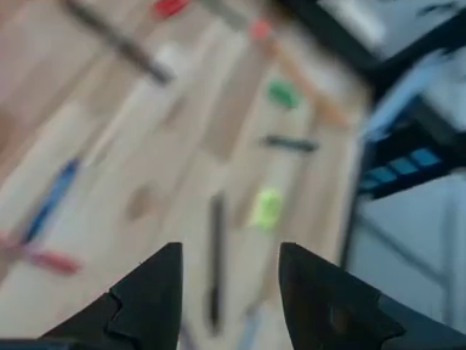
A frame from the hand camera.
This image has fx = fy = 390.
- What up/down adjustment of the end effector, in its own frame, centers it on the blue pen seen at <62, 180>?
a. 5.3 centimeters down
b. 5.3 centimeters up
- a
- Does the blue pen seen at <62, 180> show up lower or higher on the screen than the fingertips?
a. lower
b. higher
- b
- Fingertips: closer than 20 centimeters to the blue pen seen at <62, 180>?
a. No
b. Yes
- a
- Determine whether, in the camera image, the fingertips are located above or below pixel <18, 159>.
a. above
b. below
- b
